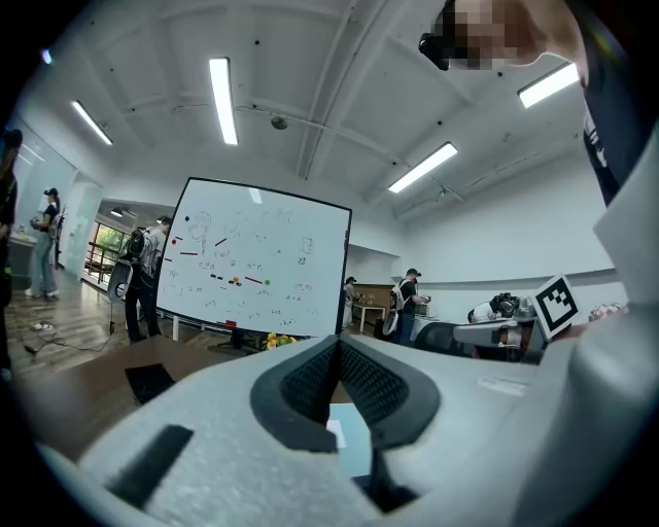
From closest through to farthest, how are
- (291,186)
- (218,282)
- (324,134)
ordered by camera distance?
(218,282)
(324,134)
(291,186)

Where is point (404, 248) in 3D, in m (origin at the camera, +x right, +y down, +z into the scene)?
(1.987, -0.341, 3.984)

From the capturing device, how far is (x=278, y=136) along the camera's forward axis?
237.1cm

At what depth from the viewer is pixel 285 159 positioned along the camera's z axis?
2.967 m

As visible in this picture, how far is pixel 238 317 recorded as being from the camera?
31.90 inches

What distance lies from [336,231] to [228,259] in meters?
0.719

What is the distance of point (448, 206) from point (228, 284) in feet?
13.260

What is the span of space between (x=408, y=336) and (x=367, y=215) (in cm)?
280.9

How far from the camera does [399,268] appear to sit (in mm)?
3979

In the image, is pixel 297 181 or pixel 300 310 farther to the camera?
pixel 297 181

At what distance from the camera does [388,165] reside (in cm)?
263.2

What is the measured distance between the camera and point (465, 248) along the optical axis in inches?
95.55

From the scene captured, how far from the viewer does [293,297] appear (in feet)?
3.014

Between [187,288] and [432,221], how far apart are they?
426.9 centimetres

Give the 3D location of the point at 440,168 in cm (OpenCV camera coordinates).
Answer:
(194.6, -165.9, 219.2)

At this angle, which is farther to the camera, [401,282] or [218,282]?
[401,282]

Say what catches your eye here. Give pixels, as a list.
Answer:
- blue box (347, 437)

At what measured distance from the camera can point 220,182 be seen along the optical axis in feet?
2.842
